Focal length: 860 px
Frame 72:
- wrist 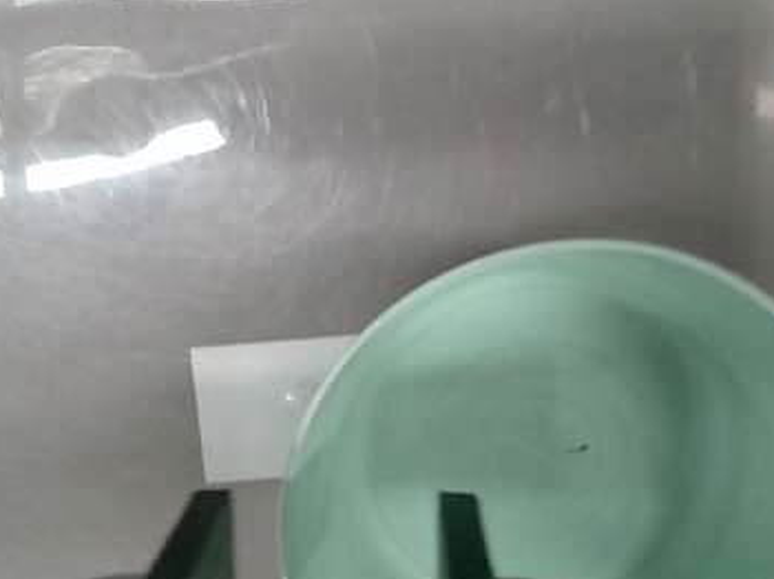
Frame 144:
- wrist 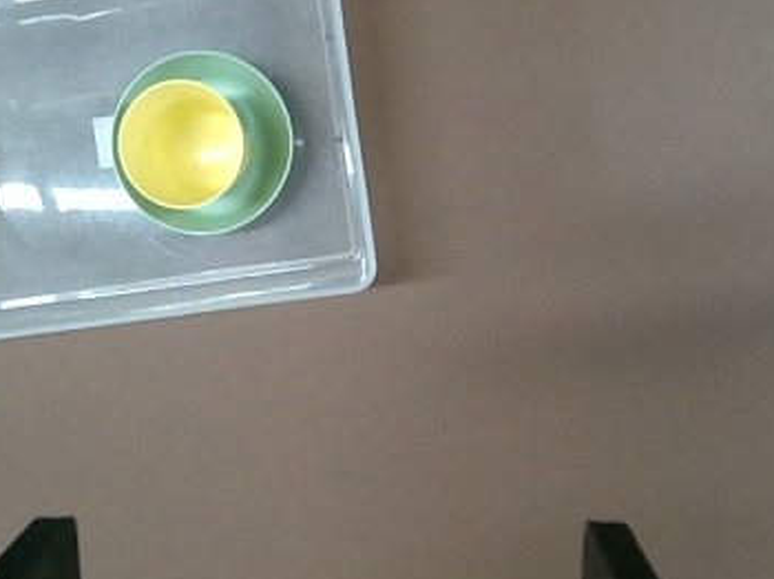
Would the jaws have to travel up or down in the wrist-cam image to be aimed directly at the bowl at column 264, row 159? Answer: Up.
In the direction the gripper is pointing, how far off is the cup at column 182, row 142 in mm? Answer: About 384 mm.
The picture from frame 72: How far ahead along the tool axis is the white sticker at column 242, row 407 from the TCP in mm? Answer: About 51 mm.
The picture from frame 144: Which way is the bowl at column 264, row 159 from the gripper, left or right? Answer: Left.
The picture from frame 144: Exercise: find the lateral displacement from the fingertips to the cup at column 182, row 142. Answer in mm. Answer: Left: 118 mm.
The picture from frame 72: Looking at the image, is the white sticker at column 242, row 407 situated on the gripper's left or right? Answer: Left.
